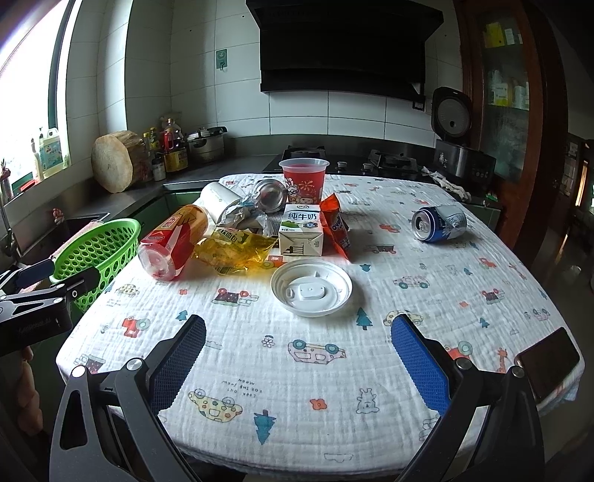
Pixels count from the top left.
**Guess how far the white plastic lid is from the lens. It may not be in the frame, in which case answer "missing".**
278 mm

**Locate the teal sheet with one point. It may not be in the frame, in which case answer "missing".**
missing

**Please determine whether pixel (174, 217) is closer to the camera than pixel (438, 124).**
yes

